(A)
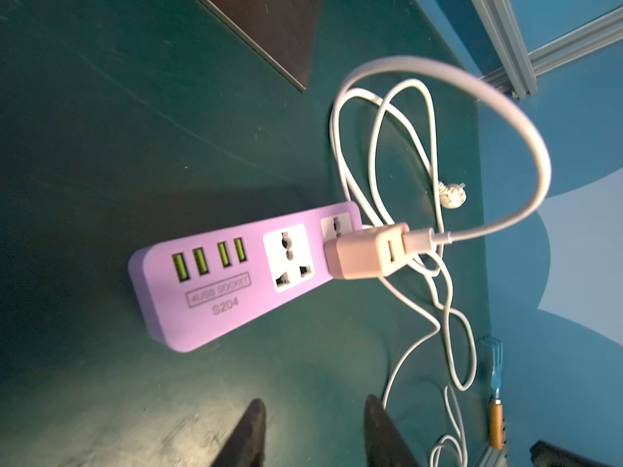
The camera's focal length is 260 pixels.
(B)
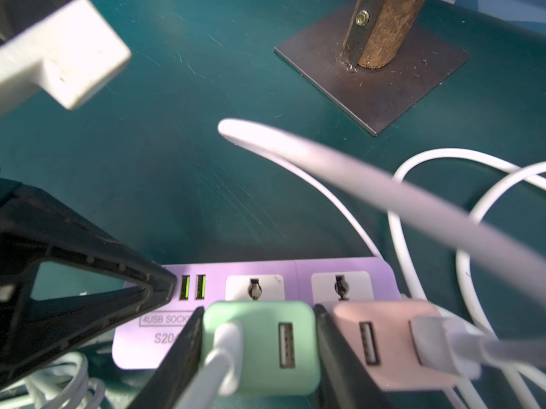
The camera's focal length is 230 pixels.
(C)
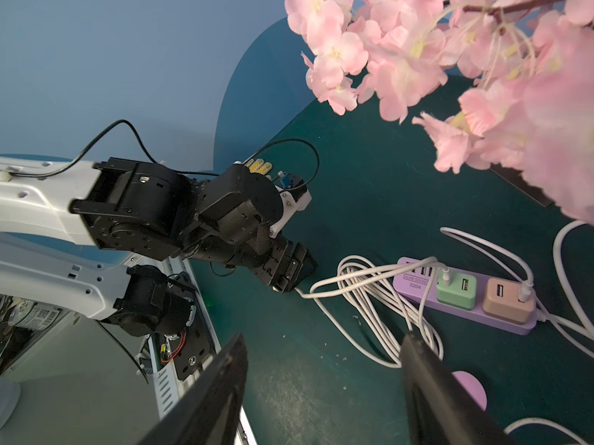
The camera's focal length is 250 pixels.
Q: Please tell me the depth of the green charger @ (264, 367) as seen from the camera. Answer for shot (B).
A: Roughly 8.0 cm from the viewpoint.
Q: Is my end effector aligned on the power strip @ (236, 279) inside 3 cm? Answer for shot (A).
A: No
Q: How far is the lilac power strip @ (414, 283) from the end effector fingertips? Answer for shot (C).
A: About 29.2 cm from the lilac power strip @ (414, 283).
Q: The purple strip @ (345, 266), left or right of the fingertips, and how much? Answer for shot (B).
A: Estimate: 5.0 cm to the right.
